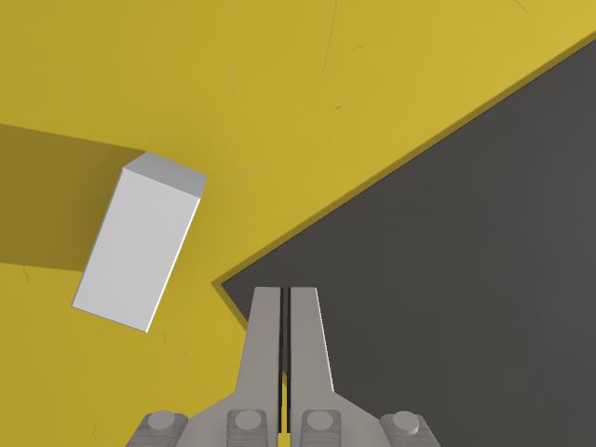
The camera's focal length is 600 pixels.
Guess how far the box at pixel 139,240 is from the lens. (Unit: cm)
The box at pixel 139,240 lies at roughly 24.5 centimeters from the camera.
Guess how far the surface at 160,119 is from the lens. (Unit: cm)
The surface at 160,119 lies at roughly 30.8 centimeters from the camera.
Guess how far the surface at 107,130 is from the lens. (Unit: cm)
The surface at 107,130 lies at roughly 30.6 centimeters from the camera.
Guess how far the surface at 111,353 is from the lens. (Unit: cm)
The surface at 111,353 lies at roughly 33.1 centimeters from the camera.
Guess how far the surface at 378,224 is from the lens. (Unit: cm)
The surface at 378,224 lies at roughly 33.0 centimeters from the camera.
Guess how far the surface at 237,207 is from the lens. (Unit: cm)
The surface at 237,207 lies at roughly 32.2 centimeters from the camera.
